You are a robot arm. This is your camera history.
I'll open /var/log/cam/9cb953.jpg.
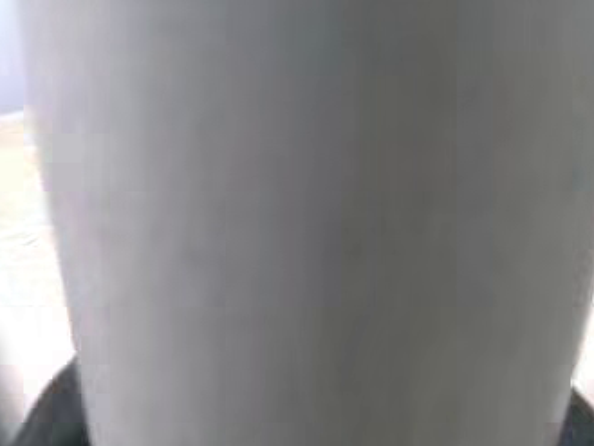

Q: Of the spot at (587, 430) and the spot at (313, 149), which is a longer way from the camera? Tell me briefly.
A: I think the spot at (587, 430).
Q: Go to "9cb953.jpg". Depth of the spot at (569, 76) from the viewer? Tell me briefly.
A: Looks like 4.8 cm.
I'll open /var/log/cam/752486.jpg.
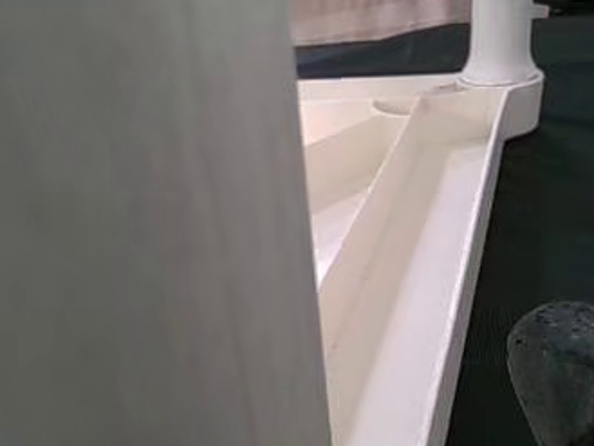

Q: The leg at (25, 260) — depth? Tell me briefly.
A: It's roughly 4.9 cm from the lens.
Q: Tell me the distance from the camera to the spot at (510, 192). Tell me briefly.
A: It's about 37.3 cm away.
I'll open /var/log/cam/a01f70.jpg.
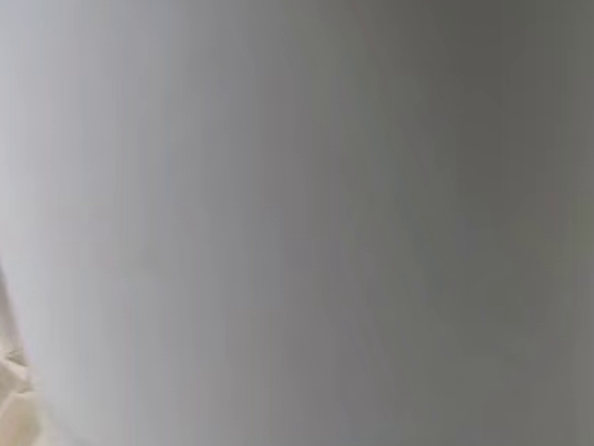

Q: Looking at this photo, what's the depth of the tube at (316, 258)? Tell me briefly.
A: Approximately 5.1 cm.
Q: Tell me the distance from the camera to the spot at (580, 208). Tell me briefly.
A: It's about 5.4 cm away.
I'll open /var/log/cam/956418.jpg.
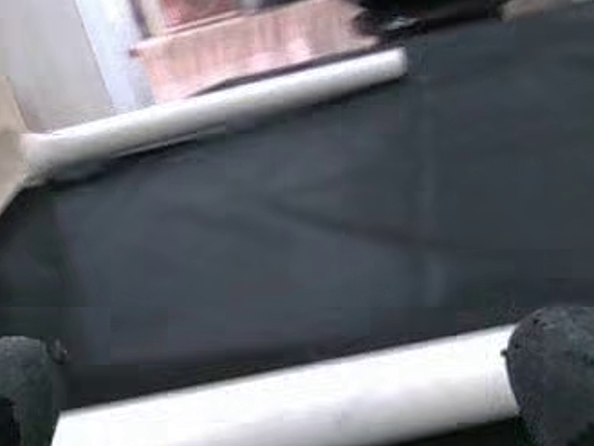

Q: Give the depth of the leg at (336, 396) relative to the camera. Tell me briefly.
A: 23.6 cm, roughly.
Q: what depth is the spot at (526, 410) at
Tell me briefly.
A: I'd estimate 9.8 cm.
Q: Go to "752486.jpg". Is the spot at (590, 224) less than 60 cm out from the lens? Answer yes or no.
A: yes
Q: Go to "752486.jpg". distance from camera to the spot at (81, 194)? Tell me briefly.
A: I'd estimate 5.0 cm.
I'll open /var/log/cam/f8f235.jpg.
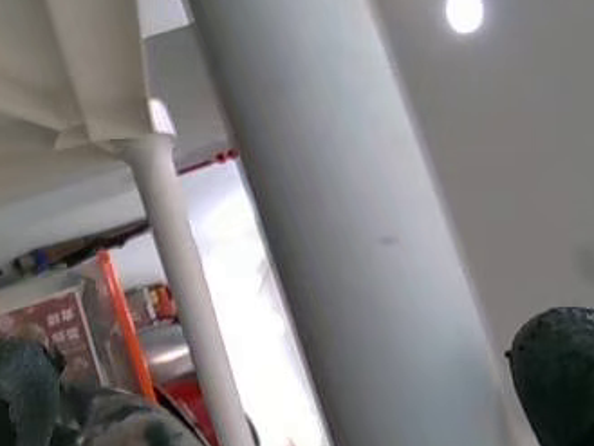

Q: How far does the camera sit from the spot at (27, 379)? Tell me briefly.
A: I'd estimate 8.5 cm.
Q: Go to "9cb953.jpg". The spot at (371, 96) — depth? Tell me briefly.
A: Around 4.6 cm.
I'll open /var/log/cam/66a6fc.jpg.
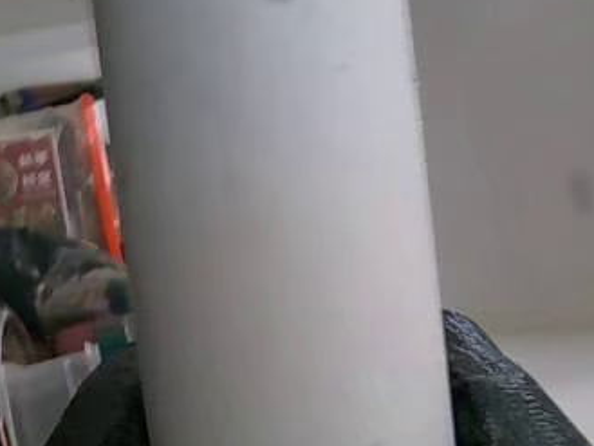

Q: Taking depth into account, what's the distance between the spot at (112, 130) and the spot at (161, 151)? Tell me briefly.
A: Around 0.7 cm, point to point.
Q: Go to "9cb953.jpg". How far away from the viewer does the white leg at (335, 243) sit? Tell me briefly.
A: Looks like 4.8 cm.
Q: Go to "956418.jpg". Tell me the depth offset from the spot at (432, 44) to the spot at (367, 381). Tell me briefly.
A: Something like -55.5 cm.
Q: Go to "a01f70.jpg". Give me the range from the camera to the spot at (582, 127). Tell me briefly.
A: Roughly 5.2 cm from the viewpoint.
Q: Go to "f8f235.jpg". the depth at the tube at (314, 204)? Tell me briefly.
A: Looks like 10.1 cm.
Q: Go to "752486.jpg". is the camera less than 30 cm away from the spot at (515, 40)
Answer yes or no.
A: no
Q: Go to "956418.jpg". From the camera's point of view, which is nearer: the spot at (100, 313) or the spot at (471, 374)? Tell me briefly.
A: The spot at (471, 374), by the look of it.
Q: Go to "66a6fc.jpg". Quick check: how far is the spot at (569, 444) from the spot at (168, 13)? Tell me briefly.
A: They're about 4.9 cm apart.
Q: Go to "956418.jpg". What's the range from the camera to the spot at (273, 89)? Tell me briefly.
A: Looks like 68.7 cm.
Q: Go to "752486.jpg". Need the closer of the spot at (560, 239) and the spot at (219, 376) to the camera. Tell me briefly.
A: Should be the spot at (219, 376).
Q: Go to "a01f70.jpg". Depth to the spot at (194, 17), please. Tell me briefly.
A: Its depth is about 4.6 cm.
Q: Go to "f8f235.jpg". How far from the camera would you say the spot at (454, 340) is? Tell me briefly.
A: 10.0 cm from the camera.
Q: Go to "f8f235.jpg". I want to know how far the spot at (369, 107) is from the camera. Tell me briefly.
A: Its depth is about 10.4 cm.
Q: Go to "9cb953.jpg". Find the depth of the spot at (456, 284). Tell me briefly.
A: 5.0 cm from the camera.
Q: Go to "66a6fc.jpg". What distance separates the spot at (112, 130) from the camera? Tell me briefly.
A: It's about 6.5 cm away.
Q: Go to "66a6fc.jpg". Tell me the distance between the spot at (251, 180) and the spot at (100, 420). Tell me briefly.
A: Looks like 2.7 cm.
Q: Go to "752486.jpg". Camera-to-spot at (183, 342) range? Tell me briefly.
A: It's roughly 5.6 cm from the lens.
